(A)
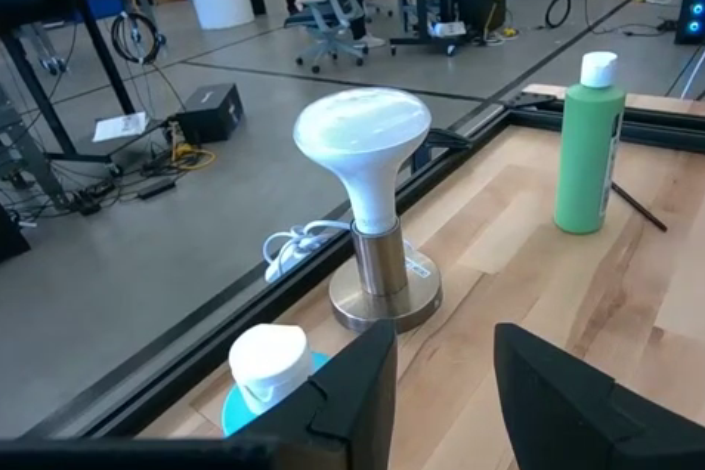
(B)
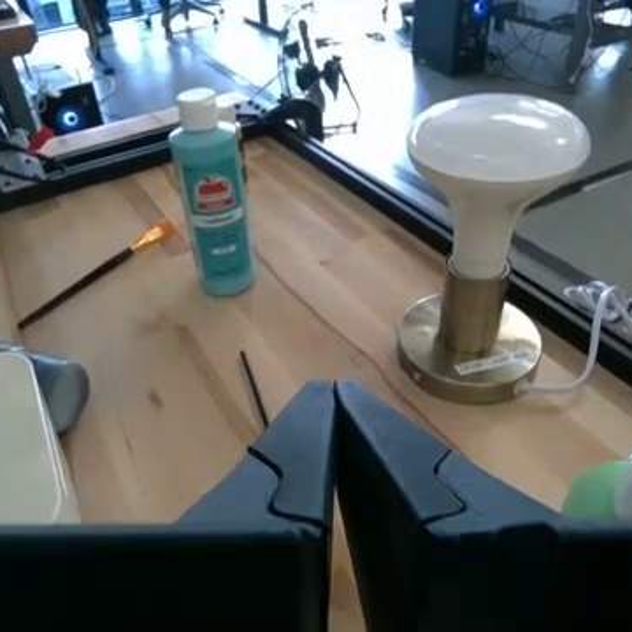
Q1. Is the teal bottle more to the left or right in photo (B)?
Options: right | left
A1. left

